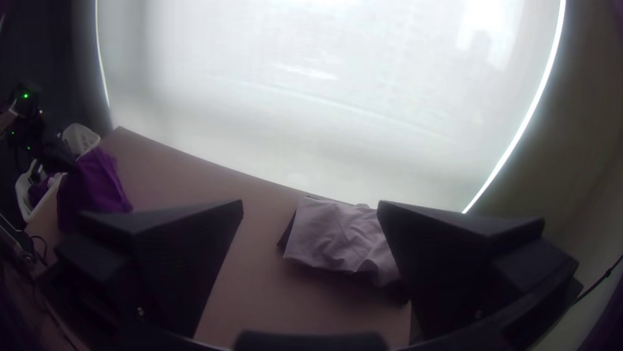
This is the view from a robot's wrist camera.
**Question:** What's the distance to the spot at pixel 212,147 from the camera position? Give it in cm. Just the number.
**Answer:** 81.3

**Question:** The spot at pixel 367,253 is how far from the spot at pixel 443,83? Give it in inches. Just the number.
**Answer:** 18.1

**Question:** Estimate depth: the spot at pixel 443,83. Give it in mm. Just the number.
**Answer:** 498

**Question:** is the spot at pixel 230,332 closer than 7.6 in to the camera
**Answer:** No.

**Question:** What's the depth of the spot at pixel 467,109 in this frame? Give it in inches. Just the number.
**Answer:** 20.2

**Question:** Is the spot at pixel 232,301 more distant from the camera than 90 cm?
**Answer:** No.

